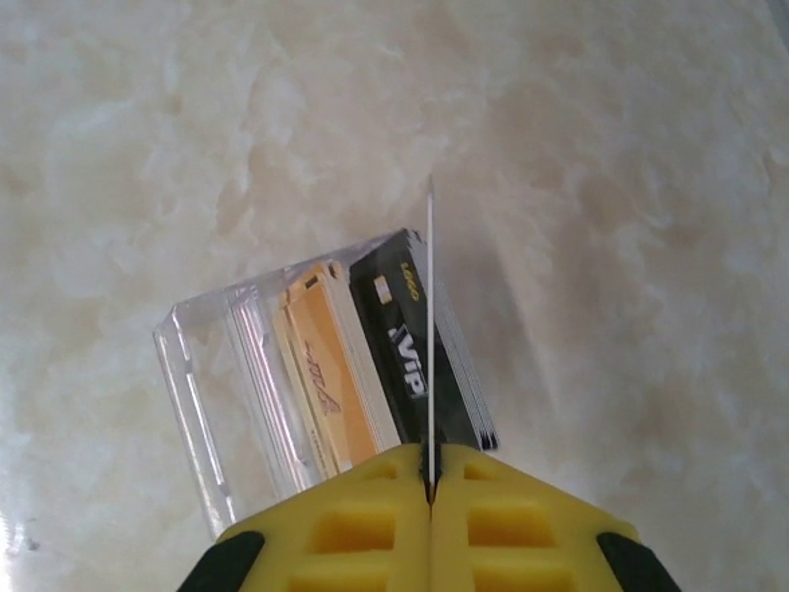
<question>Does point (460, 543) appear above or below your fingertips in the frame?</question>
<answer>Below.</answer>
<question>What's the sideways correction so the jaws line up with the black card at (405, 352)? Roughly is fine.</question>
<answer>Left by 1cm.</answer>
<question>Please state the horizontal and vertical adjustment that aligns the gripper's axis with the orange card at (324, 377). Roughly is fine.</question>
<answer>Left by 4cm, down by 6cm.</answer>
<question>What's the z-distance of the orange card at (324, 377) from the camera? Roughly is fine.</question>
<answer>22cm.</answer>
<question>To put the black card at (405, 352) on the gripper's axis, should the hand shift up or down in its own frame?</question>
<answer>Down.</answer>
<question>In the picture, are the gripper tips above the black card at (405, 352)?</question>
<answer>No.</answer>
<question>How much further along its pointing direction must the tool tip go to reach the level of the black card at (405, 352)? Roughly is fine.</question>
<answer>12cm.</answer>
